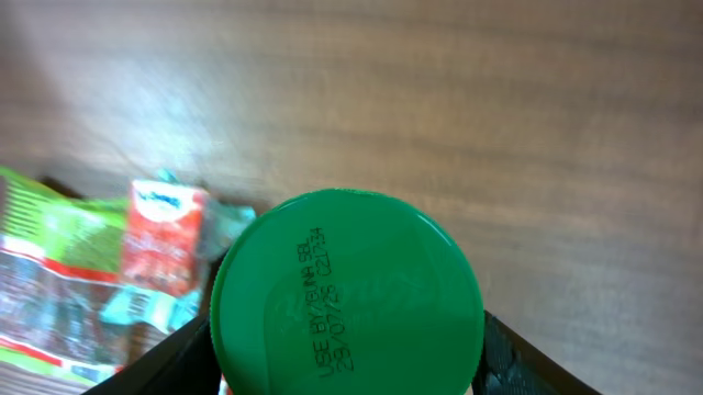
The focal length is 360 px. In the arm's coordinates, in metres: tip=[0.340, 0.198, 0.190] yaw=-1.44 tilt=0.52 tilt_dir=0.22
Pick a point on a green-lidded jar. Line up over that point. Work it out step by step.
Green-lidded jar: pixel (347, 307)
Going straight down, the gripper lands at: (347, 327)
Error right in the image ≈ 0.001 m
Error up in the image ≈ 0.009 m
Image right, in the arm's axes = (cos(yaw), sin(yaw)) = (cos(-1.44), sin(-1.44)) = (0.130, -0.991)
Image up, in the arm's axes = (-sin(yaw), cos(yaw)) = (0.991, 0.130)
Move = error right · image right + error up · image up = 0.001 · (0.130, -0.991) + 0.009 · (0.991, 0.130) = (0.009, 0.000) m
Target = tip + move = (0.340, 0.198) + (0.009, 0.000) = (0.349, 0.198) m
Length of the move = √(0.009² + 0.000²) = 0.009 m
Lined up before moving (within 0.02 m)? 0.009 < 0.02, so yes
